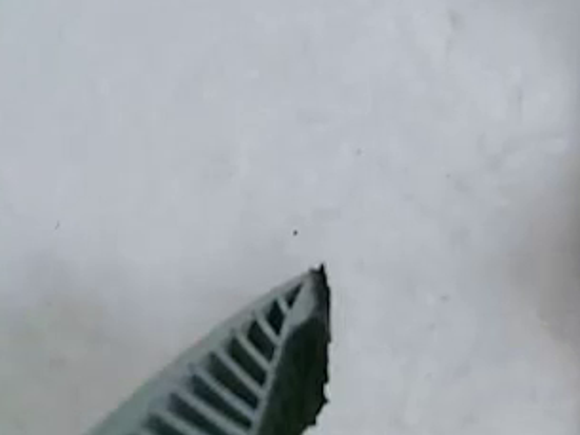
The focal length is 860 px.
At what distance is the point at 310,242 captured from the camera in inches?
8.72

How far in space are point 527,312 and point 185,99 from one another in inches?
4.32

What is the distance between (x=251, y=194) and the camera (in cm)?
22.8

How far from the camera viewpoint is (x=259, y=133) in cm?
23.7

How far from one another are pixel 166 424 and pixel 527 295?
13.7 centimetres

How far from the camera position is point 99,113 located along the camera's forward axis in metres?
0.24

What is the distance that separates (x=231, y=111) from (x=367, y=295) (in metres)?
0.07

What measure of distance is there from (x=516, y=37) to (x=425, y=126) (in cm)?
4.5

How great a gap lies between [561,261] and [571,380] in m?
0.03

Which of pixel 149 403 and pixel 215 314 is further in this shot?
pixel 215 314

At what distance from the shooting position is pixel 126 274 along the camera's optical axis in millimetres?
219

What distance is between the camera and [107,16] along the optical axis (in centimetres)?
25.9

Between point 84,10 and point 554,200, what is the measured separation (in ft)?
0.48

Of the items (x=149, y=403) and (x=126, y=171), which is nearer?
(x=149, y=403)

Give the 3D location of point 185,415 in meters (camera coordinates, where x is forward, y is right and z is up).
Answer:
(0.098, -0.011, -0.022)

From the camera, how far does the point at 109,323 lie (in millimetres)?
213

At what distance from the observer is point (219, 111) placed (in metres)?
0.24

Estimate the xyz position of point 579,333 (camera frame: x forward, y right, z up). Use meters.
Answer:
(0.207, 0.071, -0.029)

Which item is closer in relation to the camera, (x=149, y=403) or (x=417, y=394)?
(x=149, y=403)

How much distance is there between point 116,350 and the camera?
21.0 centimetres

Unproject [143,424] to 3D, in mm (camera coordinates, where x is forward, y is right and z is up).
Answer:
(95, -15, -22)
